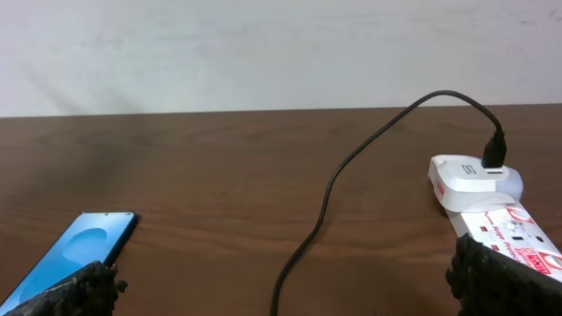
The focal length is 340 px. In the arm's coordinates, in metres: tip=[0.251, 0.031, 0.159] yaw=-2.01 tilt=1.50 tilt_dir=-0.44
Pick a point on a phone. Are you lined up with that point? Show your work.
Phone: pixel (93, 238)
Where the gripper would land if it went straight down: below the image
Error right in the image ≈ -0.193 m
Error up in the image ≈ 0.201 m
Image right, in the arm's axes = (cos(yaw), sin(yaw)) = (cos(-2.01), sin(-2.01)) = (-0.425, -0.905)
Image up, in the arm's axes = (-sin(yaw), cos(yaw)) = (0.905, -0.425)
Move = error right × image right + error up × image up = -0.193 × (-0.425, -0.905) + 0.201 × (0.905, -0.425) = (0.264, 0.089) m
Goal = tip + move = (0.251, 0.031) + (0.264, 0.089) = (0.515, 0.120) m
Distance to move = √(0.264² + 0.089²) = 0.279 m
Lined up (within 0.02 m)? 0.279 ≥ 0.02, so no
